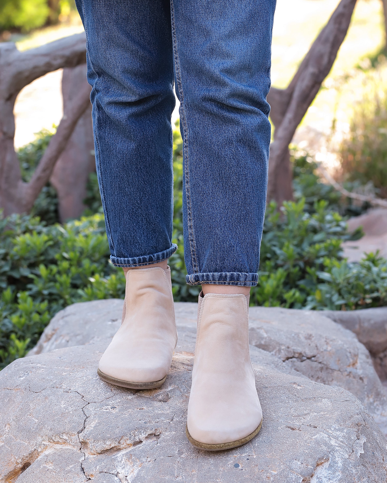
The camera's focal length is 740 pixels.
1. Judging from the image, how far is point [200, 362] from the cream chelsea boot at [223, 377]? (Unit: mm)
about 43 mm
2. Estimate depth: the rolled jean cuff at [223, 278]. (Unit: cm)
about 103.5 cm
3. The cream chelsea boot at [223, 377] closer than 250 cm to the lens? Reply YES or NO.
YES
